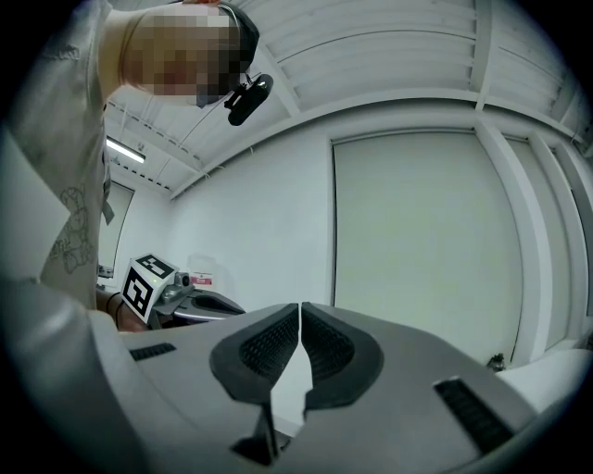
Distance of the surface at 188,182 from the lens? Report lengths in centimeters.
218.7
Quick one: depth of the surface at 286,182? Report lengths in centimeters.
116.7
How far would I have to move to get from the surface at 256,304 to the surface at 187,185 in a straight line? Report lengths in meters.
2.754
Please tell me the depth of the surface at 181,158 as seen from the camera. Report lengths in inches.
62.9
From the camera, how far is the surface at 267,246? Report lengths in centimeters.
108.4
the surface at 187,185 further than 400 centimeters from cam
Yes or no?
no
